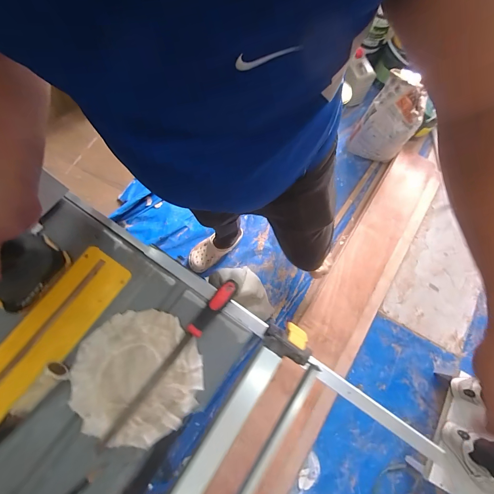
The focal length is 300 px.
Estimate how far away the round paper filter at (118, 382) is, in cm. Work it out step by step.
Edge pixels: (135, 310), (136, 448)
Physical size ~ 21.5 cm
Size in the image = sqrt((136 - 135)**2 + (448 - 310)**2) = 138 px
Distance from the camera = focal length * physical size / size in the image = 300 * 21.5 / 138 = 46.7 cm
